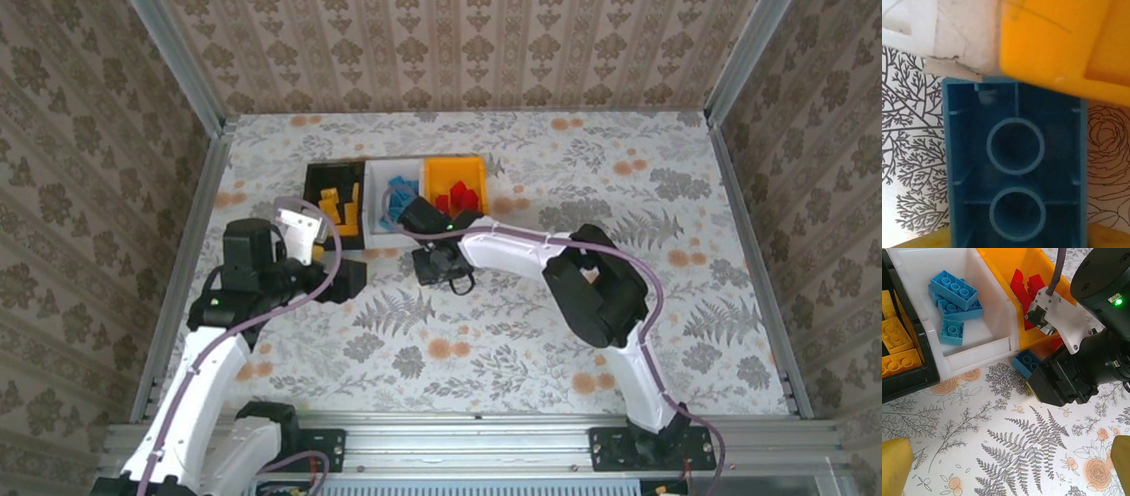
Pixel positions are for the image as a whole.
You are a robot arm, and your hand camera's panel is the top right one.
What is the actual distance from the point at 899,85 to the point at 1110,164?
0.067m

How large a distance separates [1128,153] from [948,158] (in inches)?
1.99

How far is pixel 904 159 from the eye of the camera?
0.099 metres

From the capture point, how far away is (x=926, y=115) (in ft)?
0.315

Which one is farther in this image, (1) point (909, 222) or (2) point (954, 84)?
(1) point (909, 222)

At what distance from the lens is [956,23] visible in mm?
53

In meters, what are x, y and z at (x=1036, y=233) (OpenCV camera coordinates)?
(0.007, 0.025, 0.073)

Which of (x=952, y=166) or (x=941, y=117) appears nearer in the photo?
(x=952, y=166)

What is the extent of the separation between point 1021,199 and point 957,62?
42 millimetres

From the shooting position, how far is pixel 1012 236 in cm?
7.4

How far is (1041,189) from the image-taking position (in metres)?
0.081

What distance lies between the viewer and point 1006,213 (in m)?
0.081

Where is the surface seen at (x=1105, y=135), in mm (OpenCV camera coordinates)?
(29, 3, 89)

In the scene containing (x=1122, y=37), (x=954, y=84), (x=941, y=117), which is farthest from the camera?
(x=941, y=117)

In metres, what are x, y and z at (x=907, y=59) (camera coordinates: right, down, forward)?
(-0.030, -0.020, 0.095)

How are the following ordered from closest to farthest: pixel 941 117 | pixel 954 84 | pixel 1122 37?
pixel 1122 37 → pixel 954 84 → pixel 941 117

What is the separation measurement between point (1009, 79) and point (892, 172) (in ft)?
0.176

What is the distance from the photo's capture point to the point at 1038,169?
0.083 metres

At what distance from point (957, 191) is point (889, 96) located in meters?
0.040

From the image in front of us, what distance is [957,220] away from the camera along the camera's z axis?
3.03 inches

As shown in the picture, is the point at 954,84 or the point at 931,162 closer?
the point at 954,84

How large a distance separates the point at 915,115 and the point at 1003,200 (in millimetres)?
38

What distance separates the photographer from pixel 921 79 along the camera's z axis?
9.5 centimetres
